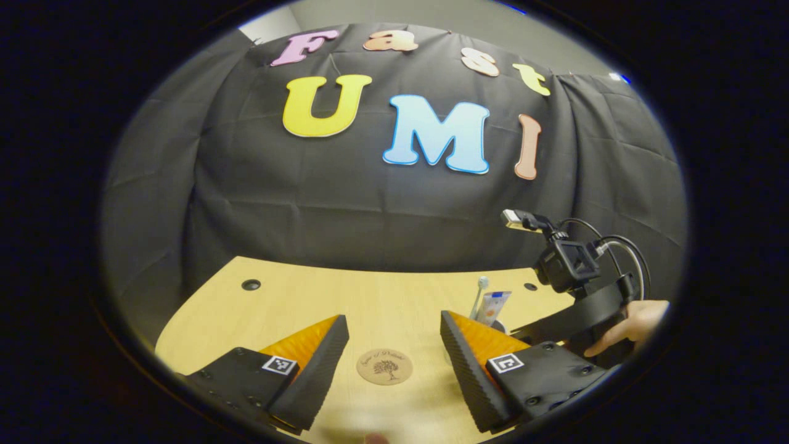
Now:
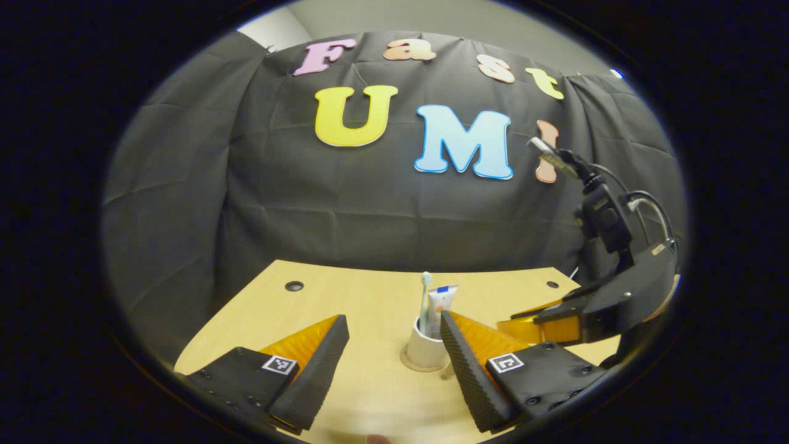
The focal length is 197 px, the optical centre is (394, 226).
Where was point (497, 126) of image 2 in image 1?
[475, 118]
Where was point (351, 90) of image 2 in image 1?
[324, 79]
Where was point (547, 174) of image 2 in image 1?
[527, 170]
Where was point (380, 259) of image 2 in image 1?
[344, 256]
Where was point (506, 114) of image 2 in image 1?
[485, 106]
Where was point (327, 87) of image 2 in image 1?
[300, 76]
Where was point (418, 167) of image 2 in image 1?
[386, 159]
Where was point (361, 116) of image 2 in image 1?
[330, 106]
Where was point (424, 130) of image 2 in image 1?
[395, 120]
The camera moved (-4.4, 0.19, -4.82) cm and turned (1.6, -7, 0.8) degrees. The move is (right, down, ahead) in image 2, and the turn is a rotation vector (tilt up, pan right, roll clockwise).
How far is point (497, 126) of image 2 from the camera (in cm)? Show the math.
Match in image 1: (475, 118)
Lens distortion: too large to triangulate
Depth ≈ 68.2 cm
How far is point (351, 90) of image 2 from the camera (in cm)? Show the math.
Match in image 1: (324, 79)
Lens distortion: too large to triangulate
Depth ≈ 69.9 cm
